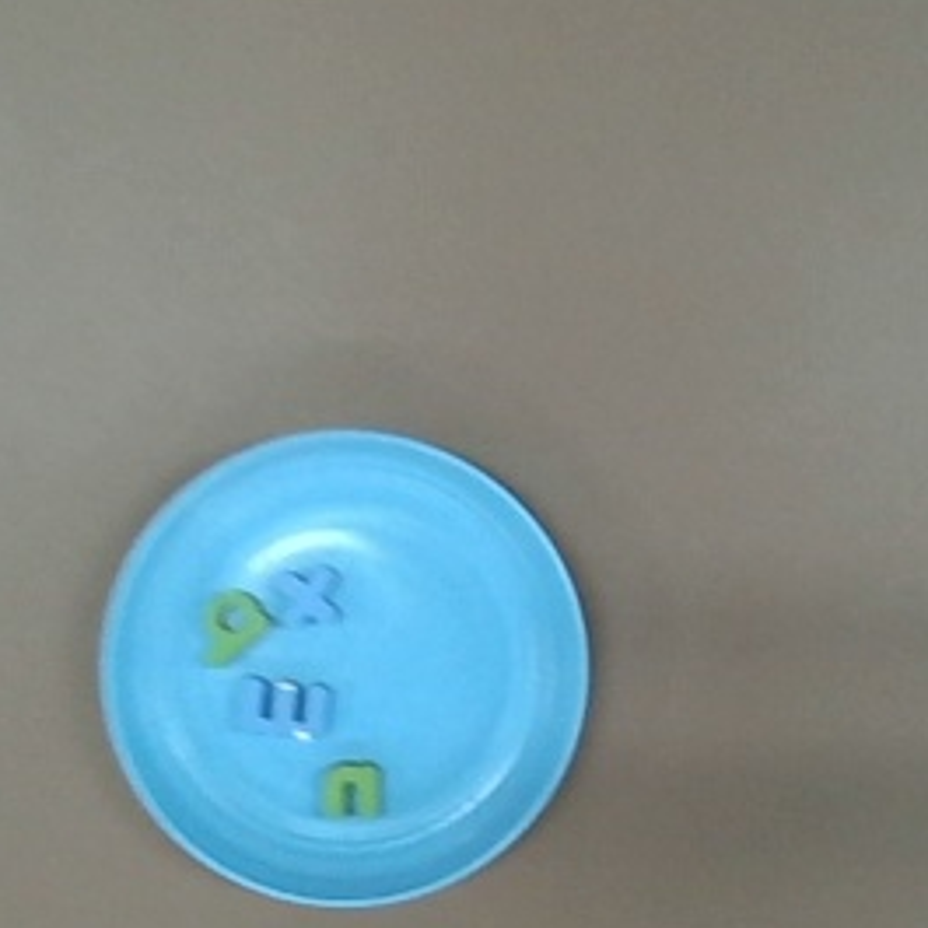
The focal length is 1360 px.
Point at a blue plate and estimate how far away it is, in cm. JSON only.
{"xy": [485, 586], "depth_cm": 58.1}
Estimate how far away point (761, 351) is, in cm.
58.6
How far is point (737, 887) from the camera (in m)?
0.61
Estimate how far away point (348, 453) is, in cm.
56.1
